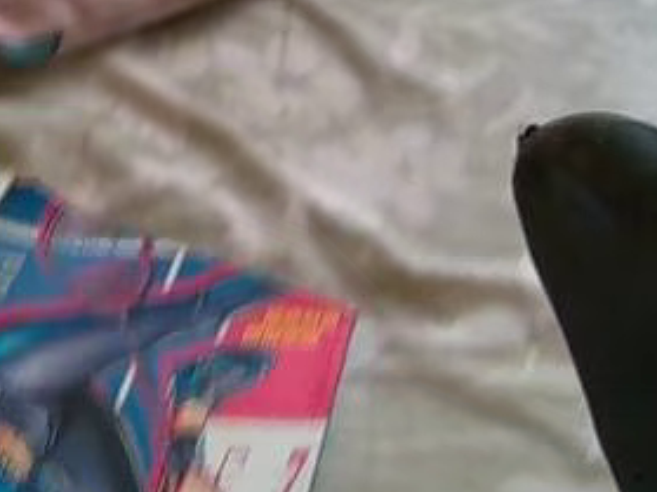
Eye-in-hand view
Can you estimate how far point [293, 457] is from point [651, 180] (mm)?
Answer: It's about 252 millimeters.
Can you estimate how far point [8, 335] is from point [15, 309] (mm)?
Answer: It's about 10 millimeters.
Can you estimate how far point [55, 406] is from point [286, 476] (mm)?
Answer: It's about 79 millimeters.
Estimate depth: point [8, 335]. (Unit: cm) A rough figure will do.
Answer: Approximately 31 centimeters.
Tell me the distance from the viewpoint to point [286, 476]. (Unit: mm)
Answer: Roughly 313 millimeters from the viewpoint.
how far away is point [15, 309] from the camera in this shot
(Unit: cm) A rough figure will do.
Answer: That's 32 centimeters.
